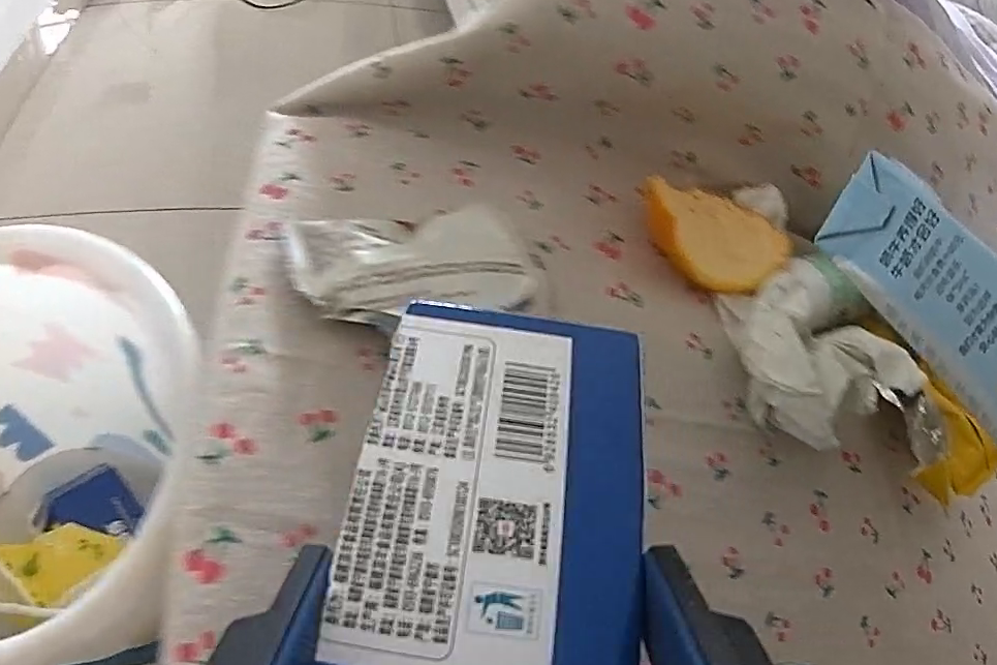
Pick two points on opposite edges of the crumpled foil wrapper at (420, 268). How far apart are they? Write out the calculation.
Actual size ≈ 9.1 cm
Edge pixels: (290, 281), (531, 258)
Size in pixels = √((531 − 290)² + (281 − 258)²) = 242 px
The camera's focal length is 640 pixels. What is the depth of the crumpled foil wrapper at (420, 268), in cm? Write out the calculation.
Depth = focal length × actual size / size in pixels = 640 × 9.1 / 242 = 24.1 cm
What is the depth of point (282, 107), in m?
0.285
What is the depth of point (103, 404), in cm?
31.3
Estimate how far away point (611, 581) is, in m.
0.112
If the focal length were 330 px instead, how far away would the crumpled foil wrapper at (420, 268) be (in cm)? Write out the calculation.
Depth = focal length × actual size / size in pixels = 330 × 9.1 / 242 = 12.4 cm
